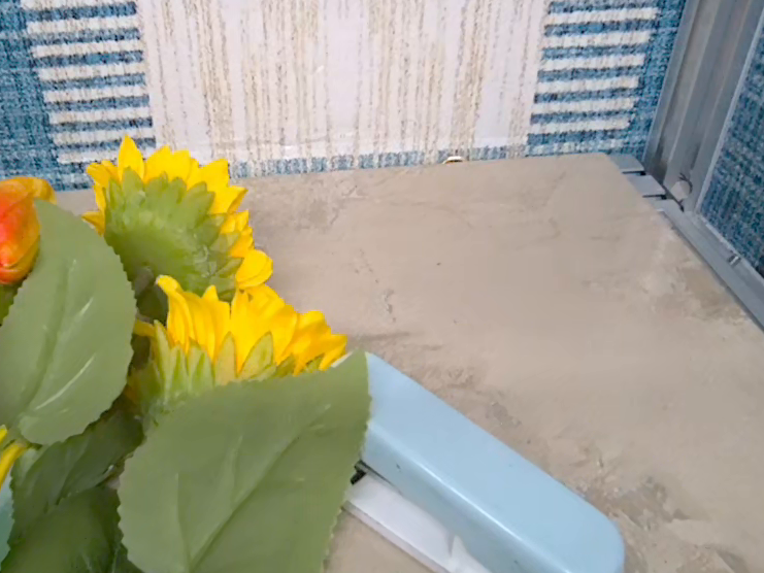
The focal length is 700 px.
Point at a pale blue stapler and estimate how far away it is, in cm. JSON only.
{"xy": [491, 511], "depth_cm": 21.0}
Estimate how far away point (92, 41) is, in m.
0.438
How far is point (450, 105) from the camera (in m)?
0.467
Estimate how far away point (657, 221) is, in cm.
39.2
